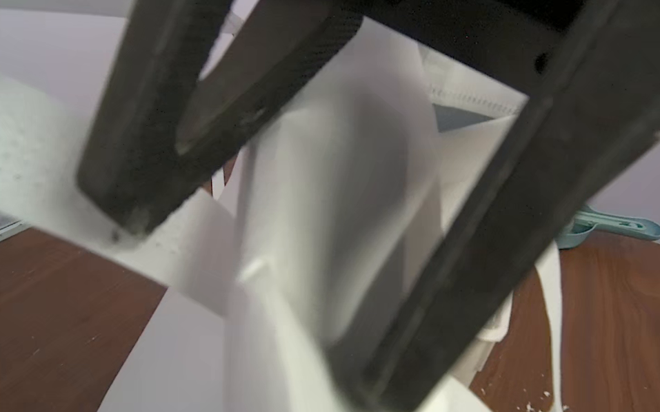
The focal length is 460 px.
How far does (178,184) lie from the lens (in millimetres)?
73

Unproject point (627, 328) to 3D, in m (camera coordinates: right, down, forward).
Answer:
(0.275, 0.105, 0.449)

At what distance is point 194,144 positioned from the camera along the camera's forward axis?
0.235 ft

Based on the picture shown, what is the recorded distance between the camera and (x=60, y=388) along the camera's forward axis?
31.2 cm

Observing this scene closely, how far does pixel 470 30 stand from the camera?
101 mm

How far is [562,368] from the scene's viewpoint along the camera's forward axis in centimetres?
39.9

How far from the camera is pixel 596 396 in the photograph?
1.252 feet

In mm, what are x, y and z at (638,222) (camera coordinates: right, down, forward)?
(359, 16, 561)

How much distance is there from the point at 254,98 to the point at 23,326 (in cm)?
35.7

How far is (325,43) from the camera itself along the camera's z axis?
0.099 m

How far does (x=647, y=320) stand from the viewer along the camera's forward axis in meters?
0.463

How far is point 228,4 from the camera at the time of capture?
0.063 metres

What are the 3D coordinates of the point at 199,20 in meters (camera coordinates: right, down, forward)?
(-0.017, -0.023, 0.059)
